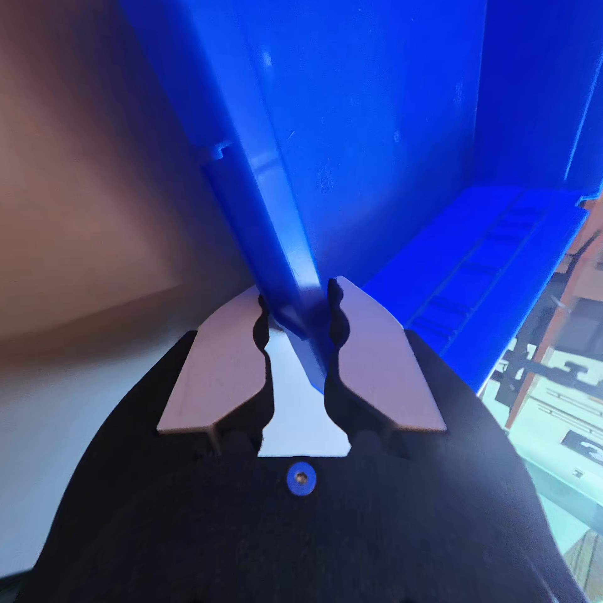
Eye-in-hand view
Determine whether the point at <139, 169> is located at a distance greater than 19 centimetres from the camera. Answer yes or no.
no
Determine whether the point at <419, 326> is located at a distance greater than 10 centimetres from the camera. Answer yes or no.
yes
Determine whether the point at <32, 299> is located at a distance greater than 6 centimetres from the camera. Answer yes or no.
yes
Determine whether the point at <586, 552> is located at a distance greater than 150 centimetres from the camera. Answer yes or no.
yes
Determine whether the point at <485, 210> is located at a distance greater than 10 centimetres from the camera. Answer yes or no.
yes
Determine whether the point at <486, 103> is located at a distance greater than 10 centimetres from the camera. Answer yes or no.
yes
